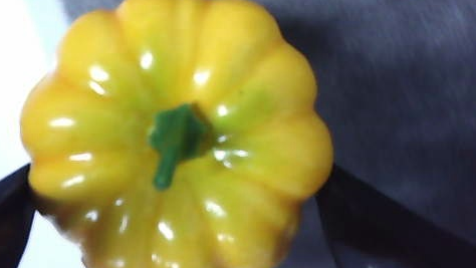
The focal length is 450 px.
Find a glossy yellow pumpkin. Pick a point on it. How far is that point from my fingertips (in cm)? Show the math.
Where the fingertips would meet: at (179, 176), depth ≈ 12.3 cm
Glossy yellow pumpkin: at (176, 142), depth ≈ 8.9 cm
Forward = object depth - fingertip depth = 8.9 - 12.3 = -3.4 cm
Right of the fingertips ≈ -0.1 cm
Down from the fingertips ≈ -1.5 cm
Straight-line distance = sqrt(forward^2 + right^2 + down^2) = sqrt((-3.4)^2 + (-0.1)^2 + (-1.5)^2) = 3.7 cm
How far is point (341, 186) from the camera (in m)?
0.104
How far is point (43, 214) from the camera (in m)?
0.101
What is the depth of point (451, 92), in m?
0.170
